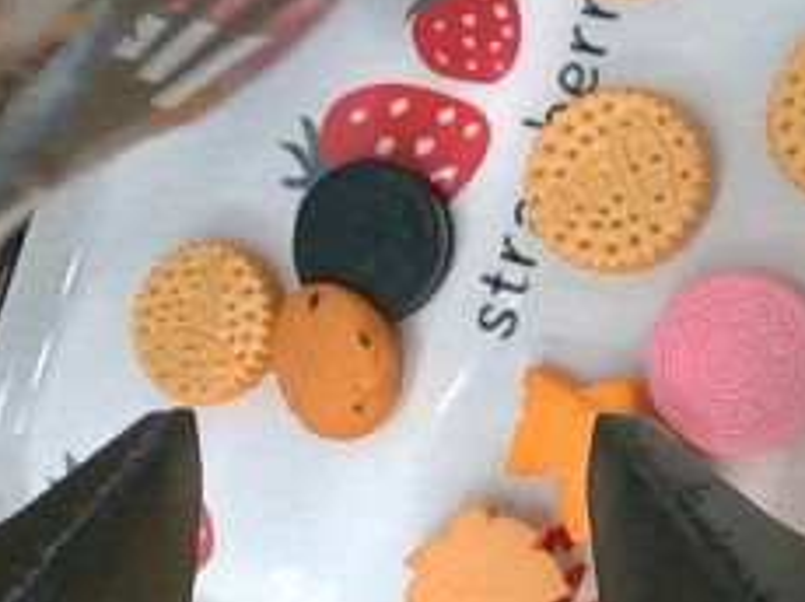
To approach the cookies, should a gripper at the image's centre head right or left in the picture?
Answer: right
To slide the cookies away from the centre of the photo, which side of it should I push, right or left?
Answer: left
